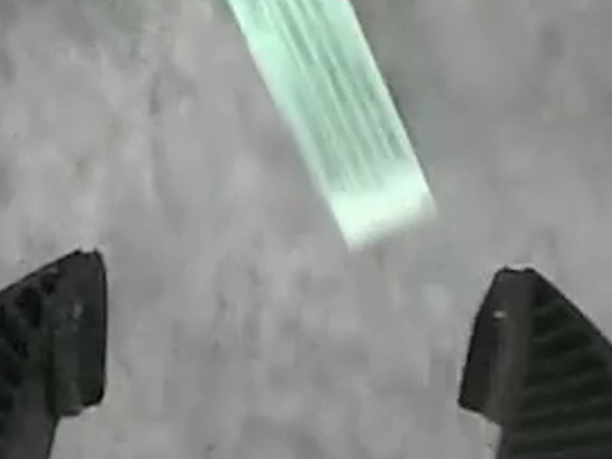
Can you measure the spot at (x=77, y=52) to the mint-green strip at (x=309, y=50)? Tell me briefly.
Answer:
I'd say 3.8 cm.
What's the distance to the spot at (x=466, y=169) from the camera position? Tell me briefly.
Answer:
About 17.7 cm from the camera.
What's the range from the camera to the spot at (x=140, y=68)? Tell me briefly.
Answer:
16.3 cm from the camera.
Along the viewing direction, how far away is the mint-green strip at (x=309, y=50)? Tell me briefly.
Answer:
Around 16.4 cm.
